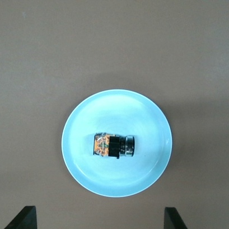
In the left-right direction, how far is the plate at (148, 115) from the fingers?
Right by 6.9 cm.
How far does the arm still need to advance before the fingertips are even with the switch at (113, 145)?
19.0 cm.
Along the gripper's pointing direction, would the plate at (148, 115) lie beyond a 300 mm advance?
No.
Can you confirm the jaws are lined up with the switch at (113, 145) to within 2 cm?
No.
